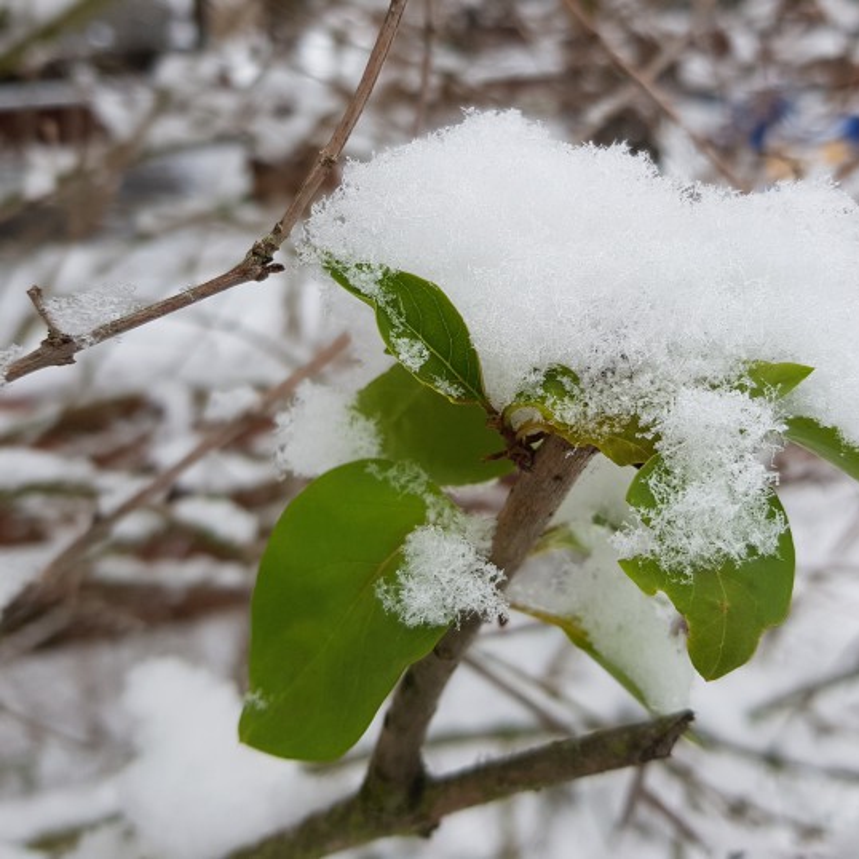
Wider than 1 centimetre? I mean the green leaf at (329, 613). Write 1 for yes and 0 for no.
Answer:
1
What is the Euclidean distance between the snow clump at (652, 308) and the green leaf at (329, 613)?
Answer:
roughly 5.9 centimetres
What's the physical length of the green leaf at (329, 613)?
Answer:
roughly 4.1 centimetres
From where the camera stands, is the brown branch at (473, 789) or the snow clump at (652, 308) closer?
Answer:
the snow clump
